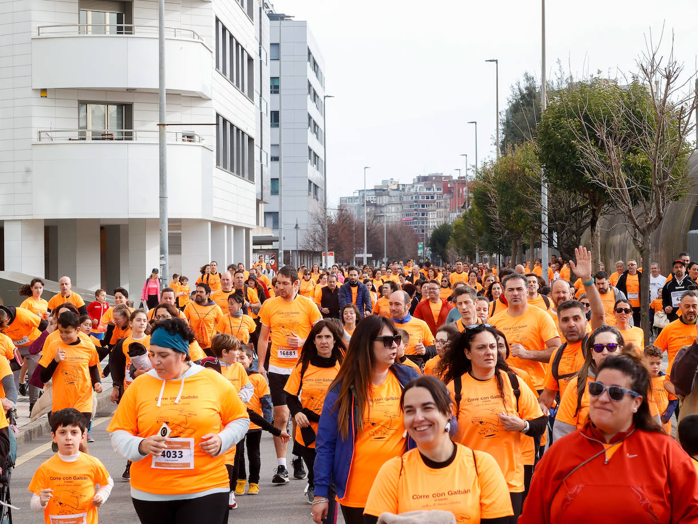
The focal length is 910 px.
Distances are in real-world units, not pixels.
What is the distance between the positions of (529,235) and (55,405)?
104 ft

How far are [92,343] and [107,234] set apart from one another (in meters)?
26.7

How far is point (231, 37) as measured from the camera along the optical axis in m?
38.5

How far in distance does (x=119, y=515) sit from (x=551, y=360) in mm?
3932

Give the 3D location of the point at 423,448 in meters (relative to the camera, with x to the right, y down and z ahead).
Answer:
(0.31, 0.77, 3.76)

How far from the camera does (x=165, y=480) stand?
4.88 m

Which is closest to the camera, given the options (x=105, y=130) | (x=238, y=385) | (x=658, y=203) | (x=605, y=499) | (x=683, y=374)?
(x=605, y=499)

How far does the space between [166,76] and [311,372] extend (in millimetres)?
25864

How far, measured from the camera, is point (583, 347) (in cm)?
672

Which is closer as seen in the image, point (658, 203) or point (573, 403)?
point (573, 403)

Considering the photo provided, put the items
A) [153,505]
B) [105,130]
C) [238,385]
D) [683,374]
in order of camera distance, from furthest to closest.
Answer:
[105,130]
[238,385]
[683,374]
[153,505]

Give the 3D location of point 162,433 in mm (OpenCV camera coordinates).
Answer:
(-1000, 922, 4899)

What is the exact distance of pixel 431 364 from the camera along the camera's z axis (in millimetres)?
6887

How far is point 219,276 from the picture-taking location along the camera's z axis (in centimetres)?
2223

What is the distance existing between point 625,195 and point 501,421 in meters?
10.0

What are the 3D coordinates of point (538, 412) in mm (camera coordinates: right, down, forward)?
(1112, 885, 5338)

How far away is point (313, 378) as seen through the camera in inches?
275

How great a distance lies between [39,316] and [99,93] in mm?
18123

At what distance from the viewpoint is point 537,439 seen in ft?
19.2

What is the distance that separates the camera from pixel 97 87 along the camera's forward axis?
30386 millimetres

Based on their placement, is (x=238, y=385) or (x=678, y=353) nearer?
(x=678, y=353)

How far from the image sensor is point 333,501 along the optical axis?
6.22m

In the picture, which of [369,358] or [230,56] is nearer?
[369,358]
